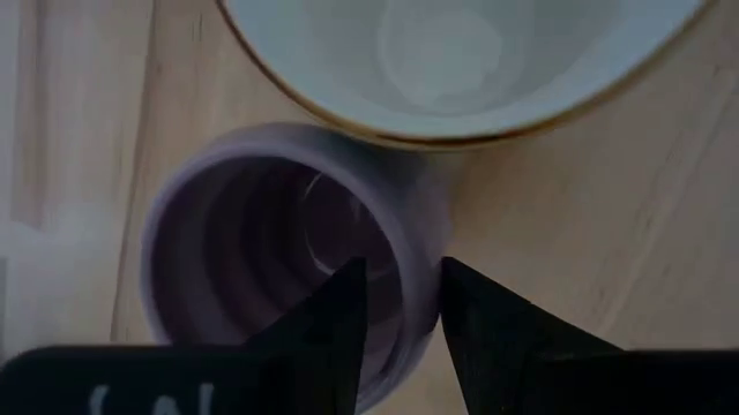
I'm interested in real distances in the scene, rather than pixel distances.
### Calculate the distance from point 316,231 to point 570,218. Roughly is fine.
5 inches.

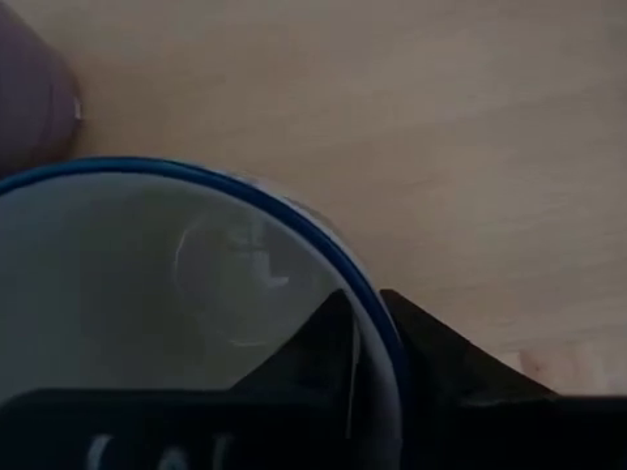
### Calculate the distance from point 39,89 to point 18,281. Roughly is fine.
4 inches.

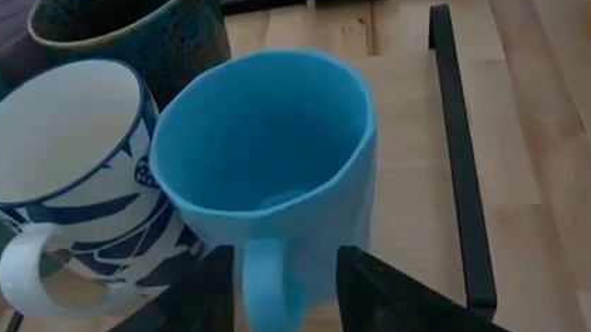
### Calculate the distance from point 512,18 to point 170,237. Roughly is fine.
20 inches.

